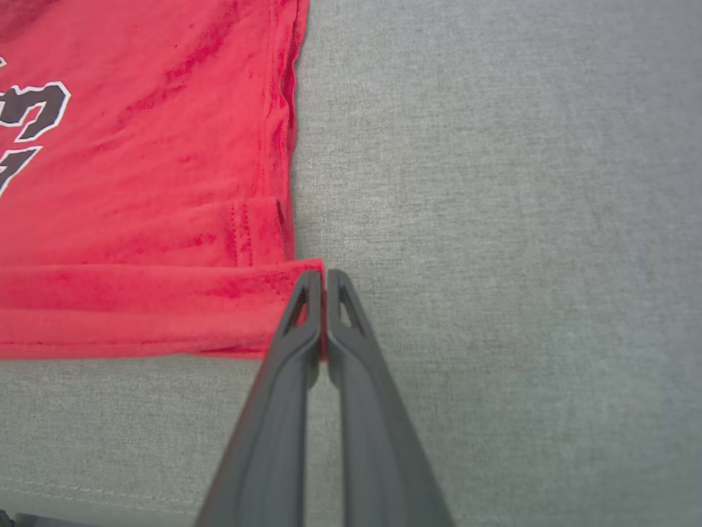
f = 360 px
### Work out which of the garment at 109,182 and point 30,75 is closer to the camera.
garment at 109,182

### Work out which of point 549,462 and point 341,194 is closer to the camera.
point 549,462

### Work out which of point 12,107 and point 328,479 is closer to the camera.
point 328,479

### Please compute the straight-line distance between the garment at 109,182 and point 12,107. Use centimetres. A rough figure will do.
10

